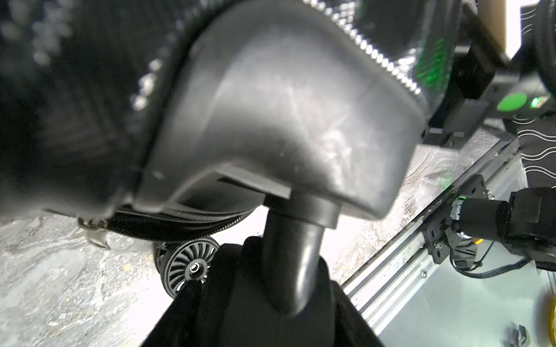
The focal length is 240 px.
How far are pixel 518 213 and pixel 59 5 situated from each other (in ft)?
1.63

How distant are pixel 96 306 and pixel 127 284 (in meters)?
0.03

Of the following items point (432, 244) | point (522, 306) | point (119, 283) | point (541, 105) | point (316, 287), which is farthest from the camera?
point (522, 306)

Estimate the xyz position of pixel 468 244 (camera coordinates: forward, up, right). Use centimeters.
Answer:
(42.6, -11.1, 32.0)

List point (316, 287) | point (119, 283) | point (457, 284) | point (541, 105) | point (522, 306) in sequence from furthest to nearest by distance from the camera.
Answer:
point (522, 306)
point (457, 284)
point (119, 283)
point (541, 105)
point (316, 287)

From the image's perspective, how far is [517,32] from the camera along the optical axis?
14.3 centimetres

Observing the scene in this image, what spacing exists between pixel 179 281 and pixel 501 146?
0.67 m

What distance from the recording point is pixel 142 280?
0.693ft

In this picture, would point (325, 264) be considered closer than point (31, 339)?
Yes

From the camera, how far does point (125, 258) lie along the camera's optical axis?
20.5 centimetres

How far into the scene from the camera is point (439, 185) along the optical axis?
42.4 centimetres

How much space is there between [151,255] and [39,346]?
0.10 meters

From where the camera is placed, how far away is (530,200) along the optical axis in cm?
35.5

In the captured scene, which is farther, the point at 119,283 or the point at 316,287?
the point at 119,283

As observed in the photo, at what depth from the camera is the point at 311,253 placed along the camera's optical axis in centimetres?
6.6

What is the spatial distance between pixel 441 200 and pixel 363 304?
0.22 meters

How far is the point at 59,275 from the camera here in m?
0.18

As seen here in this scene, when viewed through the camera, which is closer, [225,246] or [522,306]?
[225,246]

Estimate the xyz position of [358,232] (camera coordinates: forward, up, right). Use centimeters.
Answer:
(33.8, -7.5, 10.9)

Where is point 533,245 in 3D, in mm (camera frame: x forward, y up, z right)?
(344, -91, 343)

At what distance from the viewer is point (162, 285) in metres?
0.22

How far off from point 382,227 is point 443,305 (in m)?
0.20

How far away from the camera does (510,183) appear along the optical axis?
0.55 m
